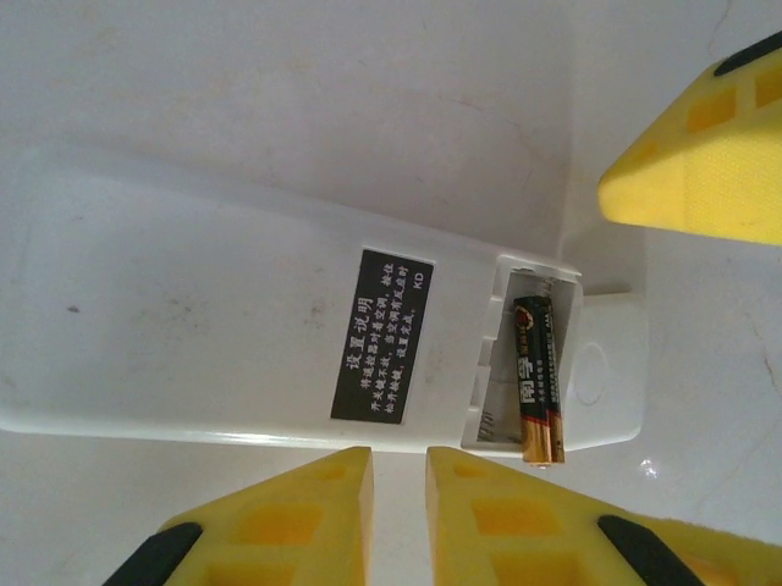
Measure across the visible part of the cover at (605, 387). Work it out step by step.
Physical span ≈ 4.8 cm
Opposite edges: (600, 444), (614, 293)
Span in pixels = √((614 − 600)² + (444 − 293)²) = 152 px
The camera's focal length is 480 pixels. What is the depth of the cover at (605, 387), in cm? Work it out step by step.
Depth = focal length × physical span ÷ span in pixels = 480 × 4.8 ÷ 152 = 15.2 cm
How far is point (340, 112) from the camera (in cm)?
11.7
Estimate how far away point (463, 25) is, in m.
0.13
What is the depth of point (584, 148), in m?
0.15
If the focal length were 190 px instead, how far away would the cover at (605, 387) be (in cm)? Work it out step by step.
Depth = focal length × physical span ÷ span in pixels = 190 × 4.8 ÷ 152 = 6.0 cm
